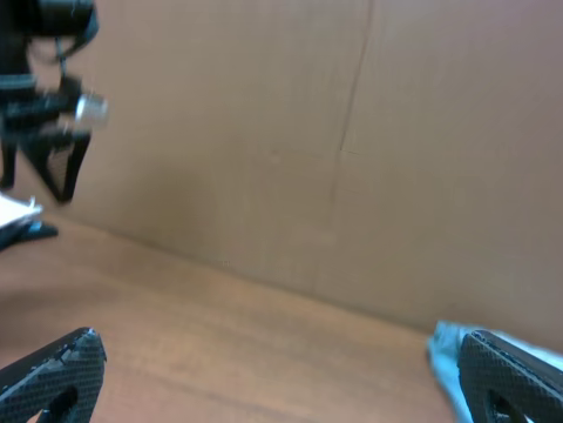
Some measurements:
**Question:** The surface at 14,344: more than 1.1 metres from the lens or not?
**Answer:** no

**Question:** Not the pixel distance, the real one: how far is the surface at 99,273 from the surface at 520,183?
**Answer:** That's roughly 0.639 metres.

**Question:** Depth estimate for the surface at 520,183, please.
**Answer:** Looks like 0.501 metres.

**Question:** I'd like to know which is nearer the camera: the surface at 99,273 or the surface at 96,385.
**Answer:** The surface at 96,385 is closer.

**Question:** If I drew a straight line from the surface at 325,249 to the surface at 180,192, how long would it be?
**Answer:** Straight line: 0.280 metres.

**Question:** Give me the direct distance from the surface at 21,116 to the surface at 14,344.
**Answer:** Straight line: 0.267 metres.

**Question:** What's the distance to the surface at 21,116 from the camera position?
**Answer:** It's roughly 0.337 metres from the lens.

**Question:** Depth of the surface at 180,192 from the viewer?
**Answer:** The depth is 0.686 metres.

